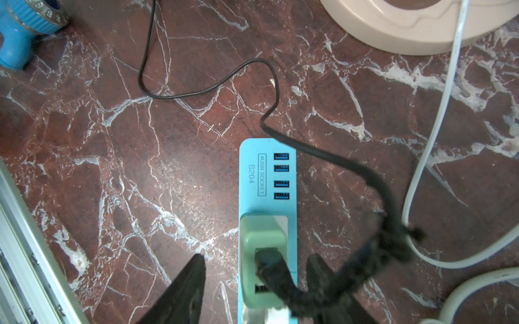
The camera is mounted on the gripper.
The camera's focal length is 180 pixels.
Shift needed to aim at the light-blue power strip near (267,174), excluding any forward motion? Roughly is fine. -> 1 centimeter right, then 1 centimeter up
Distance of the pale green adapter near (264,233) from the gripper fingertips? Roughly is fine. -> about 2 centimeters
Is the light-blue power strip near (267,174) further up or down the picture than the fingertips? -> up
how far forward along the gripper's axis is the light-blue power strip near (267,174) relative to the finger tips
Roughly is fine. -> about 7 centimeters
